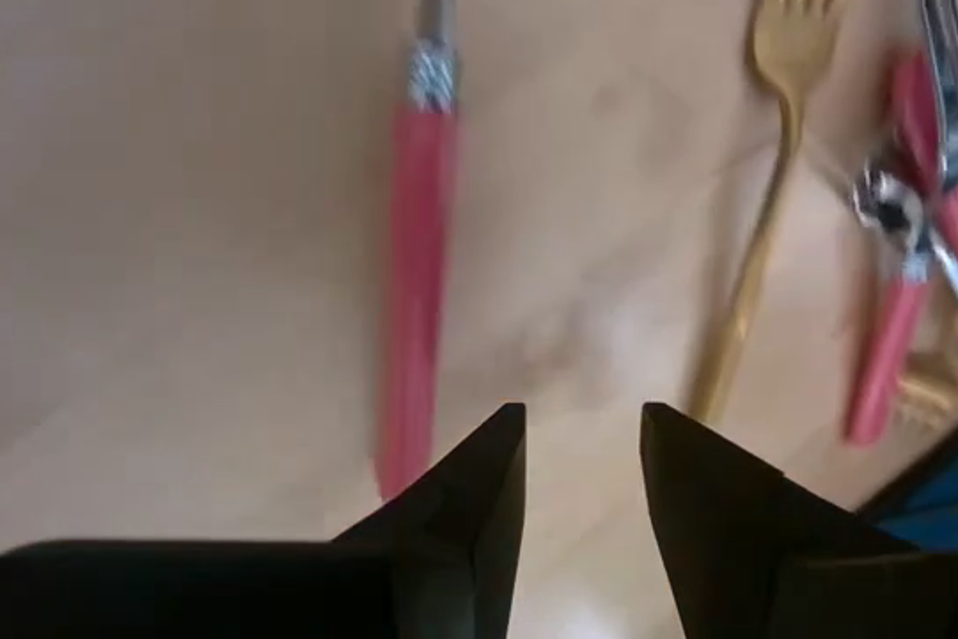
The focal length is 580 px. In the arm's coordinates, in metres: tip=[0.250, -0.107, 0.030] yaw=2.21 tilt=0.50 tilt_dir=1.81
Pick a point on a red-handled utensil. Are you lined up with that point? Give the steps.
Red-handled utensil: pixel (419, 267)
Going straight down, the gripper lands at: (493, 325)
Offset right in the picture ≈ -0.018 m
Offset up in the picture ≈ 0.021 m
Picture right, in the arm's axes = (cos(yaw), sin(yaw)) = (cos(2.21), sin(2.21)) = (-0.597, 0.803)
Picture up, in the arm's axes = (-sin(yaw), cos(yaw)) = (-0.803, -0.597)
Move = offset right · picture right + offset up · picture up = -0.018 · (-0.597, 0.803) + 0.021 · (-0.803, -0.597) = (-0.006, -0.027) m
Goal = tip + move = (0.250, -0.107) + (-0.006, -0.027) = (0.244, -0.134) m
Distance to move = √((-0.006)² + (-0.027)²) = 0.028 m
Lined up (within 0.02 m)? 0.028 ≥ 0.02, so no
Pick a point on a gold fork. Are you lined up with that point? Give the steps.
Gold fork: pixel (769, 215)
Going straight down, the gripper lands at: (493, 325)
Offset right in the picture ≈ 0.084 m
Offset up in the picture ≈ 0.015 m
Picture right, in the arm's axes = (cos(yaw), sin(yaw)) = (cos(2.21), sin(2.21)) = (-0.597, 0.803)
Picture up, in the arm's axes = (-sin(yaw), cos(yaw)) = (-0.803, -0.597)
Move = offset right · picture right + offset up · picture up = 0.084 · (-0.597, 0.803) + 0.015 · (-0.803, -0.597) = (-0.062, 0.058) m
Goal = tip + move = (0.250, -0.107) + (-0.062, 0.058) = (0.188, -0.049) m
Distance to move = √((-0.062)² + 0.058²) = 0.085 m
Lined up (within 0.02 m)? 0.085 ≥ 0.02, so no
